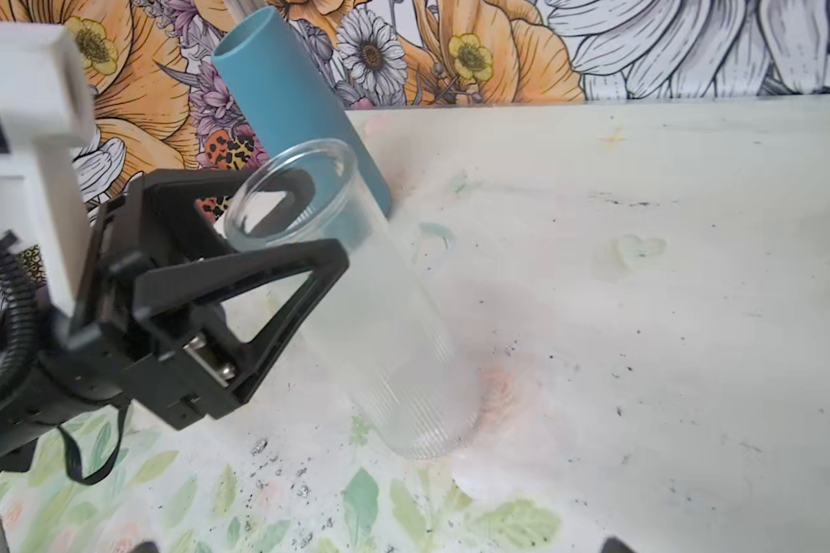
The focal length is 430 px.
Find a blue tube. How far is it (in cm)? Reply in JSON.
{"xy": [288, 102], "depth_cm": 39.1}
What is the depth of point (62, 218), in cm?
16.0
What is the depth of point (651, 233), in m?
0.349
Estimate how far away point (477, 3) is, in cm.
48.6
